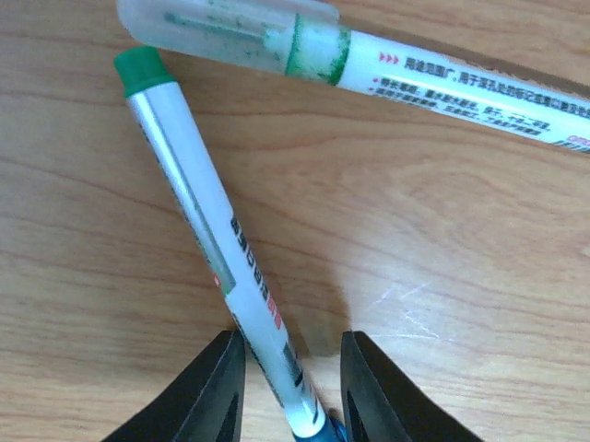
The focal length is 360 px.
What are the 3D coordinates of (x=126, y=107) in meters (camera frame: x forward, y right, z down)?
(0.076, -0.035, -0.025)

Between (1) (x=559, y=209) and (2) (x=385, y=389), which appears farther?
(1) (x=559, y=209)

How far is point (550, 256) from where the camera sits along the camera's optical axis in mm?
98

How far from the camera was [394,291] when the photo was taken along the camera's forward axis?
0.315 ft

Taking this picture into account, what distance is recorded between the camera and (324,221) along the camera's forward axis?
8.8 centimetres

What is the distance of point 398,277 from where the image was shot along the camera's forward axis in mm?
95

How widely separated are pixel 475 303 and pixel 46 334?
11.3cm

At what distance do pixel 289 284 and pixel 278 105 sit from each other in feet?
0.14

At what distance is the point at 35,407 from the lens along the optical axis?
9.4cm

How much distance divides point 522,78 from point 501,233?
3.8cm

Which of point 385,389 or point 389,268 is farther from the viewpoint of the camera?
point 389,268

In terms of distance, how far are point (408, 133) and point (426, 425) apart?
0.198 ft

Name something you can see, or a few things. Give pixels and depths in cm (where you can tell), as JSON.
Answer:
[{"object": "worktop", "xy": [442, 257], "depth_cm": 9.5}, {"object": "clear-capped marker", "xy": [370, 56]}, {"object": "green-capped pen", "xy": [198, 212], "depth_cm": 7.1}]

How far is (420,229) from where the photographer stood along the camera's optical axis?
9.2 cm

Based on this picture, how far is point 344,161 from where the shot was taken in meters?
0.08

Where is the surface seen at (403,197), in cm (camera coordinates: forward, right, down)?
(8.9, 2.8, -0.6)

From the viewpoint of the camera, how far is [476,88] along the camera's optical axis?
0.245ft
